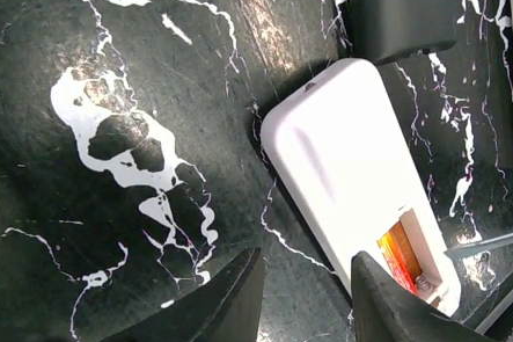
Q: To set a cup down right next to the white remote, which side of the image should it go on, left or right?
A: right
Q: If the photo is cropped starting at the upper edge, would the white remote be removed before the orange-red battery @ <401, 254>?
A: yes
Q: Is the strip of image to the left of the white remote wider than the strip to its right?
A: yes
